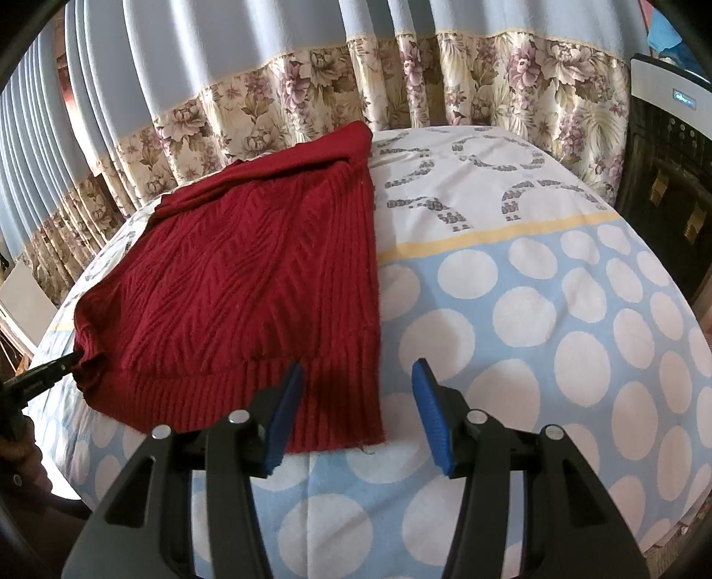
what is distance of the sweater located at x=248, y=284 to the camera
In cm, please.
20.1 centimeters.

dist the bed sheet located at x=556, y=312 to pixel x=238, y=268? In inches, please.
9.8 inches.

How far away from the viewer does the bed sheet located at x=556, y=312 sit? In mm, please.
148 millimeters.

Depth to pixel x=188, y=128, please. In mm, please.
651 millimeters.

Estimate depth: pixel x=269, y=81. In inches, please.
22.6 inches.

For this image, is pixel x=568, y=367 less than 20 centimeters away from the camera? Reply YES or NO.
YES.

